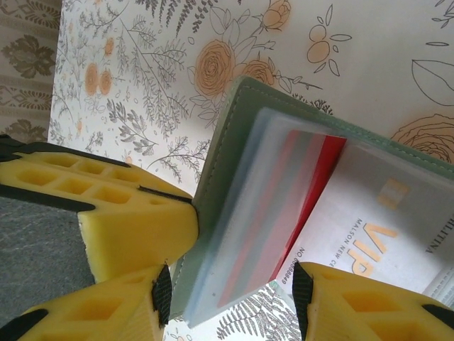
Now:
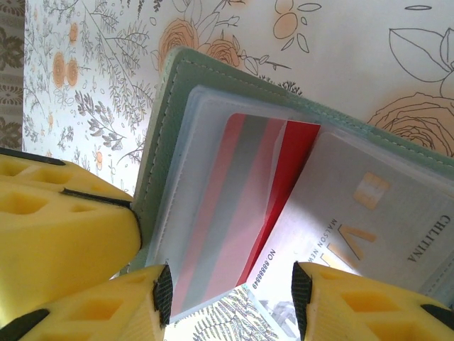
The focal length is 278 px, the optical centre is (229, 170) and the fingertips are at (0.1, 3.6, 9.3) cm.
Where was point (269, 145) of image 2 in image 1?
[312, 155]
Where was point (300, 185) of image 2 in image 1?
[329, 190]
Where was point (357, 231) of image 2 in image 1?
[380, 228]
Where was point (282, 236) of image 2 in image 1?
[312, 235]
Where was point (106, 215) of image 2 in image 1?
[175, 208]
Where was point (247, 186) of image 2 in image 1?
[291, 190]
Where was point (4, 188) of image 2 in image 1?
[96, 183]
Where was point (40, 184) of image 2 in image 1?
[120, 181]
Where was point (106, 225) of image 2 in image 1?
[179, 215]
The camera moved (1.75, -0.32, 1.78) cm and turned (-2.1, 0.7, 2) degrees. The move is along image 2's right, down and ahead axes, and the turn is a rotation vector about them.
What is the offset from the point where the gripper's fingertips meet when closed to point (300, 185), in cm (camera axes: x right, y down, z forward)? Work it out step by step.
Same point in image 1: (329, 190)
Lens distortion: small
With the camera's turn undone = (329, 190) rotated by (2.1, -0.7, -2) degrees = (325, 176)
Shift in x = 325 - 300 = 25 px
Pixels from centre = 325 - 229 = 96 px
Depth = (focal length * move right - pixels from centre * move ahead) / shift = (278 * 1.75 - 96 * 1.78) / 25 = (486.5 - 170.88) / 25 = 315.62 / 25 = 12.6 cm
Right of the camera = (x - centre x) * depth / focal length = (300 - 229) * 12.6 / 278 = 3.2 cm
Down from the camera = (y - centre y) * depth / focal length = (185 - 170) * 12.6 / 278 = 0.7 cm
From the fingertips = (right, down, depth) - fingertips = (3.2, 0.7, 12.6) - (0.1, 3.6, 9.3) = (3.1, -2.9, 3.3) cm
Is that point where the fingertips would close? no
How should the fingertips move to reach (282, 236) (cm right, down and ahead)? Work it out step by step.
Same point in image 1: (312, 235)
Lens distortion: small
With the camera's turn undone = (312, 235) rotated by (2.1, -0.7, -2) degrees = (310, 221)
Shift in x = 310 - 282 = 28 px
Pixels from centre = 310 - 229 = 81 px
Depth = (focal length * move right - pixels from centre * move ahead) / shift = (278 * 1.75 - 81 * 1.78) / 28 = (486.5 - 144.18) / 28 = 342.32 / 28 = 12.2 cm
Right of the camera = (x - centre x) * depth / focal length = (282 - 229) * 12.2 / 278 = 2.3 cm
Down from the camera = (y - centre y) * depth / focal length = (236 - 170) * 12.2 / 278 = 2.9 cm
From the fingertips = (right, down, depth) - fingertips = (2.3, 2.9, 12.2) - (0.1, 3.6, 9.3) = (2.2, -0.7, 2.9) cm
Is that point where the fingertips would close? no
